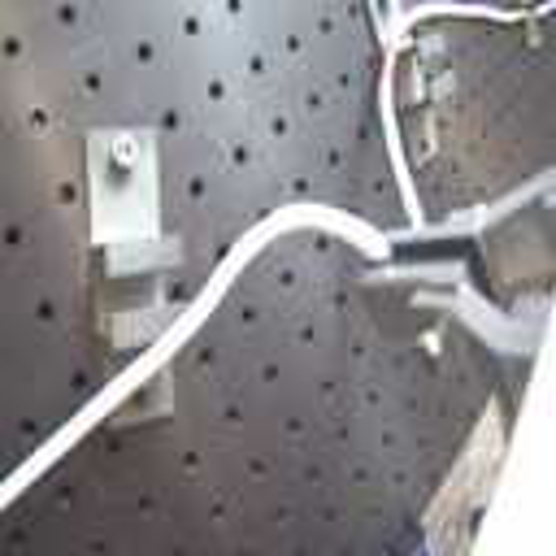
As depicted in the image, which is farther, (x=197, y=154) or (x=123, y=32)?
(x=197, y=154)

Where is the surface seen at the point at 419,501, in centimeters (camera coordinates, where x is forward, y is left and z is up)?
(27.8, -9.0, -10.9)

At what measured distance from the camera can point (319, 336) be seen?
0.747 feet

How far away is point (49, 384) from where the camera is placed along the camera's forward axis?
0.511 ft

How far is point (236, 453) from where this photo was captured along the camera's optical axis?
20.2 cm

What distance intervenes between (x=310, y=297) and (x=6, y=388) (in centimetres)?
14.1

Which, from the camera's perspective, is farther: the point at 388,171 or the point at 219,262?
the point at 388,171

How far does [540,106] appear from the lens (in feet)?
1.268

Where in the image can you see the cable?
(249, 245)

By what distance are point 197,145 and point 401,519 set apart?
20.8cm

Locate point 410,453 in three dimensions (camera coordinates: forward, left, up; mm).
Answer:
(271, -80, -81)

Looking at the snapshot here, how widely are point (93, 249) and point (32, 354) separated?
0.038 meters

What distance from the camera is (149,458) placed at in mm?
179

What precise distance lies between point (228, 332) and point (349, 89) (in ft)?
0.391

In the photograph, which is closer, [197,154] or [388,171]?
[197,154]

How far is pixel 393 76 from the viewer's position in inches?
9.90

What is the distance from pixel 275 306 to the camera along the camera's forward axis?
8.39 inches

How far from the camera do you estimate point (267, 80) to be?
208 mm
